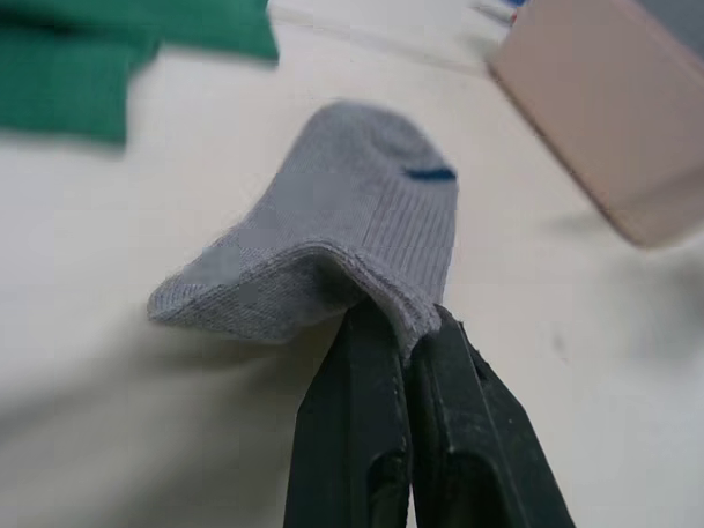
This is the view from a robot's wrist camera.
Q: How far away does point [417, 326] sit from the point where this was shot? Answer in m. Digits only.
A: 0.07
Q: Pick the farther one: point [358, 162] or point [206, 54].
A: point [206, 54]
Q: how far is it point [206, 54] to point [6, 41]
Answer in m. Digits only.
A: 0.09
Q: What's the depth to point [221, 311]? Answer in m. Digits only.
A: 0.10
Q: How far does the camera sit from point [89, 50]? Answer in m. Digits only.
A: 0.17
Q: How far is point [6, 41] from me, looking through this camera? Answer in m. Digits only.
A: 0.15
Q: Point [417, 326] from point [89, 50], distance? Answer in m. Digits only.
A: 0.17
Q: Say the depth of point [12, 413]. Answer in m. Digits only.
A: 0.10
